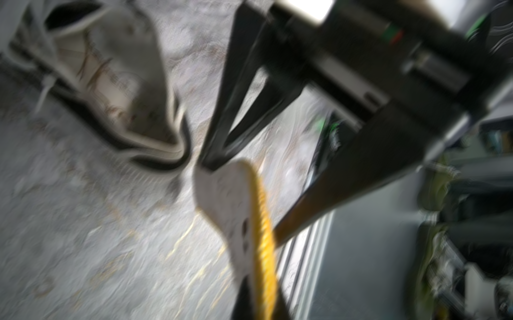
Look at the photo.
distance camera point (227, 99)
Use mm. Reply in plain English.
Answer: It's roughly 125 mm from the lens.
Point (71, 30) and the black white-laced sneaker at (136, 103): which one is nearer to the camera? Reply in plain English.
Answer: I'd say point (71, 30).
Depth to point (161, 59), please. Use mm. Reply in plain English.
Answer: Somewhere near 218 mm.
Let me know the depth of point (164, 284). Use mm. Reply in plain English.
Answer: I'd say 269 mm.
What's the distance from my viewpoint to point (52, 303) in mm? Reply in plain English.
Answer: Point (52, 303) sits about 215 mm away.
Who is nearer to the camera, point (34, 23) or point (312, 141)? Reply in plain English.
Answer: Point (34, 23) is nearer the lens.
